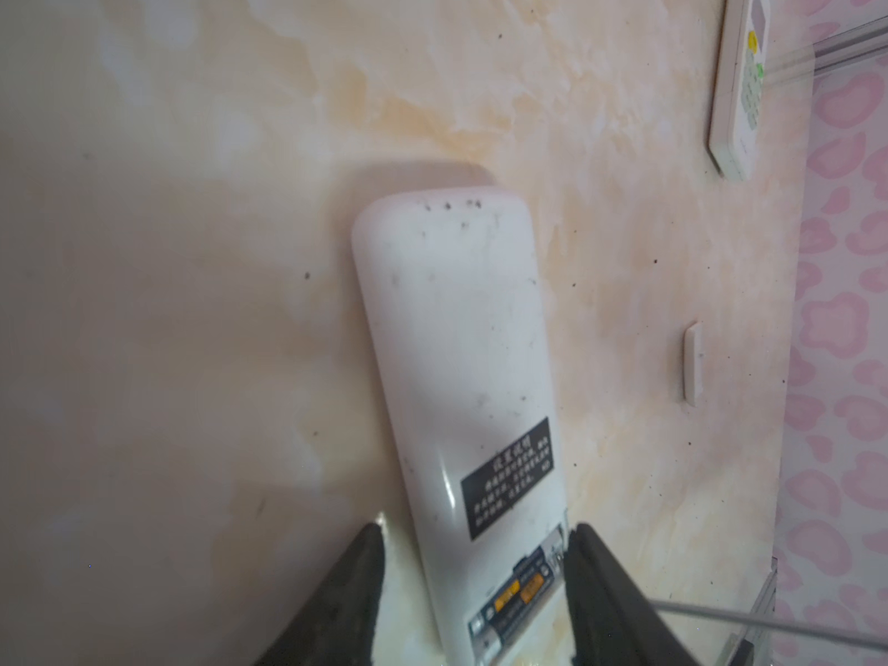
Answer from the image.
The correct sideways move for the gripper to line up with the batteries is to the right.
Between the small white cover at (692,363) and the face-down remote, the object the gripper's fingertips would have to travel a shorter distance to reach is the face-down remote.
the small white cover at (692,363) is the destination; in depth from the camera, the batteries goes farther
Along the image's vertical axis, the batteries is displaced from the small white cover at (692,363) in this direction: down.
